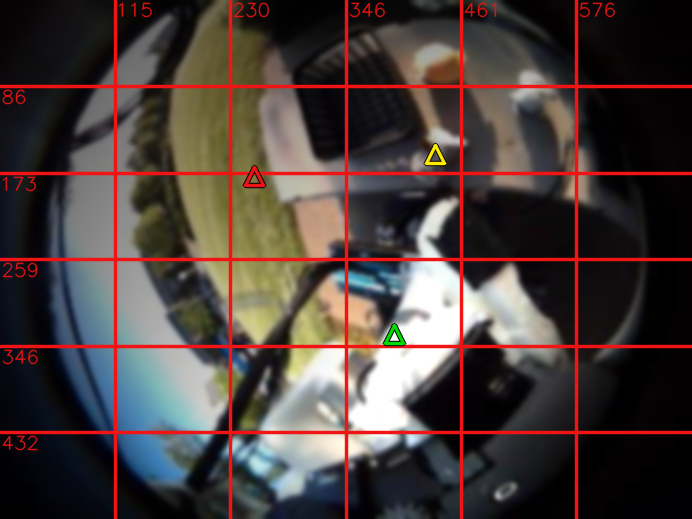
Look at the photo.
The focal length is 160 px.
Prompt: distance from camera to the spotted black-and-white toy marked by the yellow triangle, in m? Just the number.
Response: 0.337

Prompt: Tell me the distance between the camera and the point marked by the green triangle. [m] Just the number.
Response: 0.258

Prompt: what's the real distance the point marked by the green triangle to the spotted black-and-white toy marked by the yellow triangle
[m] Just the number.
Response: 0.418

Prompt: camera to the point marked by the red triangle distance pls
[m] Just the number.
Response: 1.789

